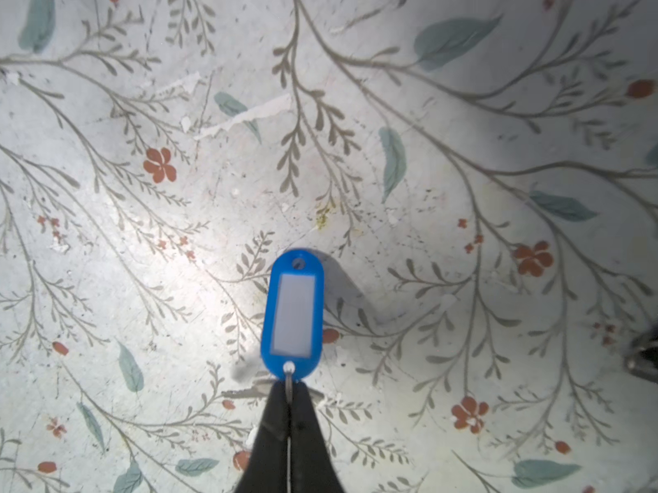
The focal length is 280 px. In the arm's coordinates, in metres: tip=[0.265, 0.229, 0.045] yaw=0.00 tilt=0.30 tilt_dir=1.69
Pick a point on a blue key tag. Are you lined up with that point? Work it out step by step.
Blue key tag: pixel (293, 315)
Where the gripper would land: (290, 340)
Error right in the picture ≈ 0.002 m
Error up in the picture ≈ 0.021 m
Picture right, in the arm's axes = (cos(yaw), sin(yaw)) = (cos(0.00), sin(0.00)) = (1.000, 0.000)
Picture up, in the arm's axes = (-sin(yaw), cos(yaw)) = (0.000, 1.000)
Move = error right × picture right + error up × picture up = 0.002 × (1.000, 0.000) + 0.021 × (0.000, 1.000) = (0.002, 0.021) m
Goal = tip + move = (0.265, 0.229) + (0.002, 0.021) = (0.267, 0.250) m
Length of the move = √(0.002² + 0.021²) = 0.021 m
Lined up (within 0.02 m)? 0.021 ≥ 0.02, so no
